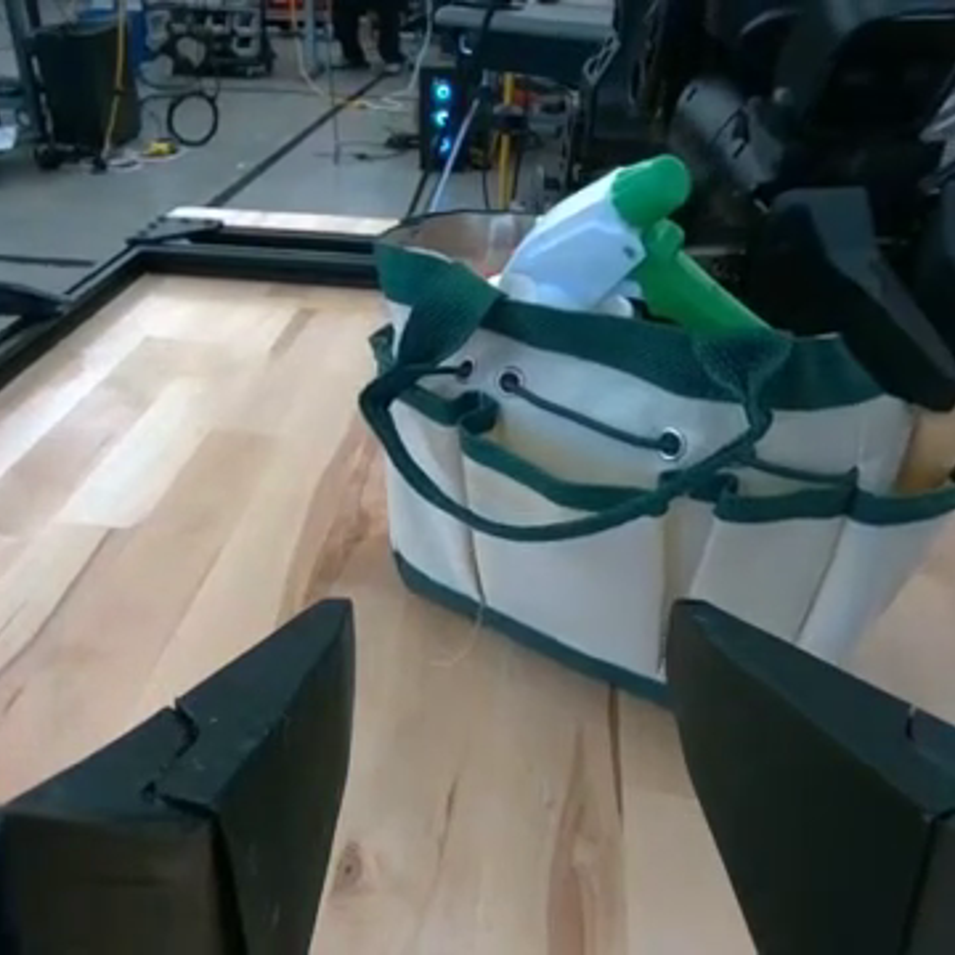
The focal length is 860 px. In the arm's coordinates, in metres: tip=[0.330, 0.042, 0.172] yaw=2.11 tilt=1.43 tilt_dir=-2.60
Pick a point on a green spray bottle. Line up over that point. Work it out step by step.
Green spray bottle: pixel (622, 234)
Where the gripper would land: below the picture
Error right in the picture ≈ 0.037 m
Error up in the picture ≈ 0.143 m
Picture right, in the arm's axes = (cos(yaw), sin(yaw)) = (cos(2.11), sin(2.11)) = (-0.513, 0.858)
Picture up, in the arm's axes = (-sin(yaw), cos(yaw)) = (-0.858, -0.513)
Move = error right × picture right + error up × picture up = 0.037 × (-0.513, 0.858) + 0.143 × (-0.858, -0.513) = (-0.142, -0.042) m
Goal = tip + move = (0.330, 0.042) + (-0.142, -0.042) = (0.188, 0.000) m
Distance to move = √((-0.142)² + (-0.042)²) = 0.148 m
Lined up to begin with (within 0.02 m)? 0.148 ≥ 0.02, so no
